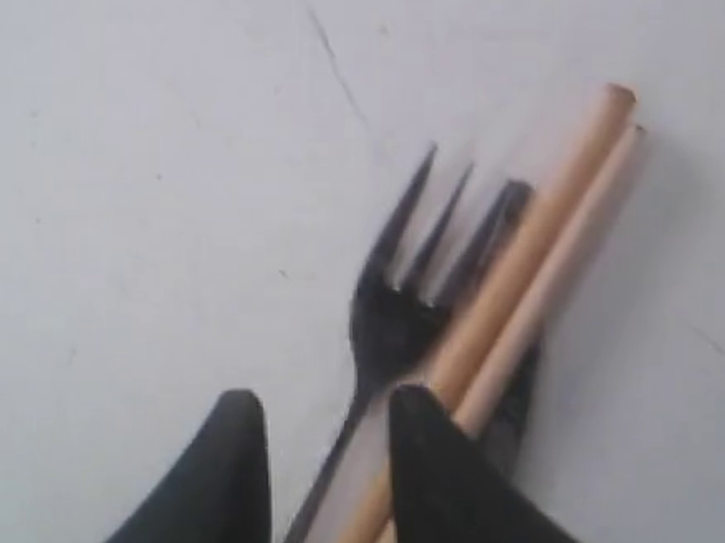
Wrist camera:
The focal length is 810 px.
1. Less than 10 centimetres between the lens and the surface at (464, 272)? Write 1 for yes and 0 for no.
0
